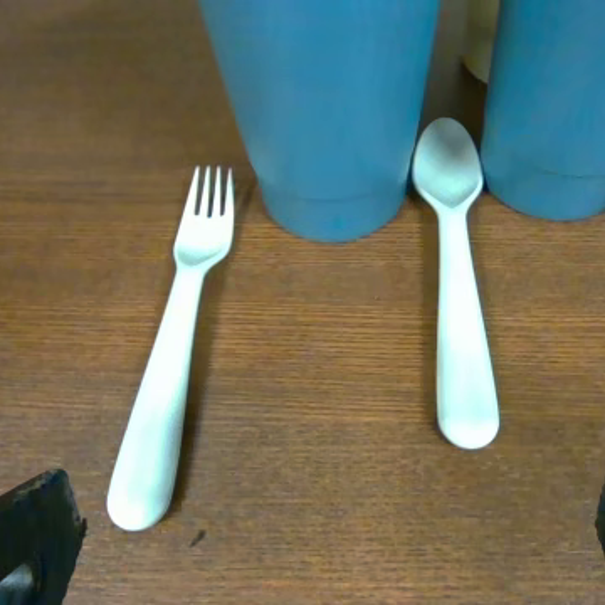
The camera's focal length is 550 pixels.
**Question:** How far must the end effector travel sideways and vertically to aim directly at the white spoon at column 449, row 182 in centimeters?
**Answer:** Shift it 5.0 centimeters right and 1.1 centimeters up.

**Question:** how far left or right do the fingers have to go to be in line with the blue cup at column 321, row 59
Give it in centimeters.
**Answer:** Just about 0.6 centimeters left.

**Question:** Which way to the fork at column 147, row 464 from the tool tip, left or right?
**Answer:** For the fork at column 147, row 464, it's left.

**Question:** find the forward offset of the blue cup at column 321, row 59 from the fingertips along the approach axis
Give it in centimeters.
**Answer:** The blue cup at column 321, row 59 is 11.4 centimeters ahead.

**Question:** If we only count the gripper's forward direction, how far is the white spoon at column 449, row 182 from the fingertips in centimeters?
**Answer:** Close to 18.4 centimeters.

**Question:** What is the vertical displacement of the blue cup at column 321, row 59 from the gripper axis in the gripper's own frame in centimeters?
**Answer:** Go 6.6 centimeters up.

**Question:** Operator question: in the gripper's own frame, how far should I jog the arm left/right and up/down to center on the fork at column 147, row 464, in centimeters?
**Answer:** Move 6.8 centimeters left and 6.2 centimeters down.

